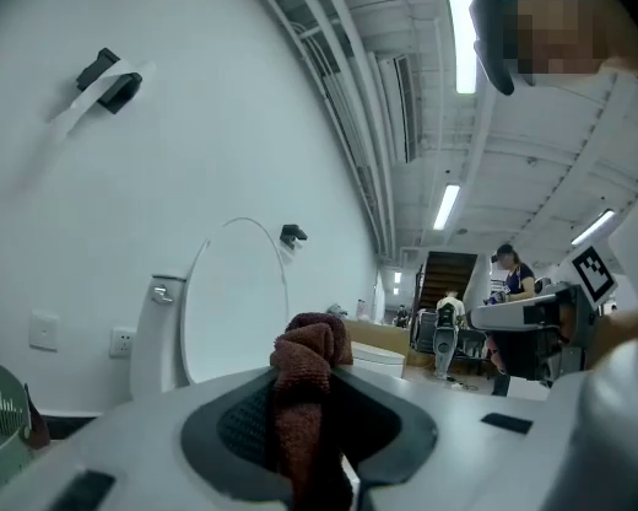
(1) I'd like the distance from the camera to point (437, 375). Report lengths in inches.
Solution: 92.2 in
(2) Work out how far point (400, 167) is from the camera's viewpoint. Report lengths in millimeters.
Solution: 2583 mm
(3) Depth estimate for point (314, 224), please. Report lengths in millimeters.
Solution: 1557 mm
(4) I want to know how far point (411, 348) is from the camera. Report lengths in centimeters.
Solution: 359.4 cm
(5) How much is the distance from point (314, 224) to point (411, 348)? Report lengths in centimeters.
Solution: 371.3 cm
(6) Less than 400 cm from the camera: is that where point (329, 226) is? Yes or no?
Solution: yes
